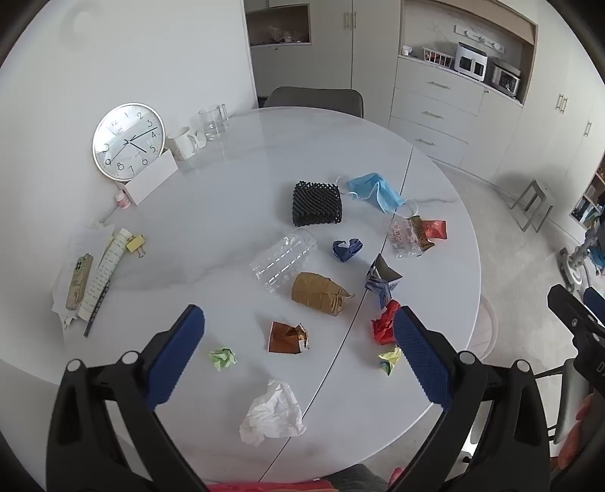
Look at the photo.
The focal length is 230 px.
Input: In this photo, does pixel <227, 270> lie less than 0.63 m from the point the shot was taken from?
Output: yes
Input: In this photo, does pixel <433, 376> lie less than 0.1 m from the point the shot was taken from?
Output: yes
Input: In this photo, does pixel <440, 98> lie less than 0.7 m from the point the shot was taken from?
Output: no
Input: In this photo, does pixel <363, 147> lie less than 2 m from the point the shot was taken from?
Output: yes
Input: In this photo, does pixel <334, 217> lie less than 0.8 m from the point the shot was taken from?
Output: yes
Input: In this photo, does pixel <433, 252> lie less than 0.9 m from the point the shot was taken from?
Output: yes
